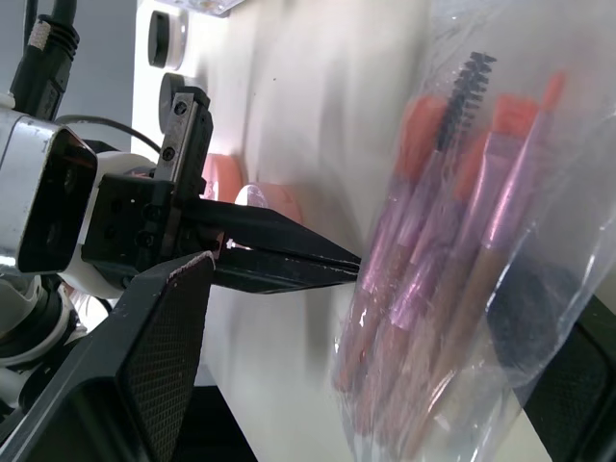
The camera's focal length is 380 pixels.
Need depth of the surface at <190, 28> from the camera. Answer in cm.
32.9 cm

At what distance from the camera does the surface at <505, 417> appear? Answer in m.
0.084 m

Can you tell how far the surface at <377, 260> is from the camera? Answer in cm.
11.8 cm

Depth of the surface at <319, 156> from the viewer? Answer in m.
0.162 m

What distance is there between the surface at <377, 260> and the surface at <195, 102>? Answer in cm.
9.0 cm

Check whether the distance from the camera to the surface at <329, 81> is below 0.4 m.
yes

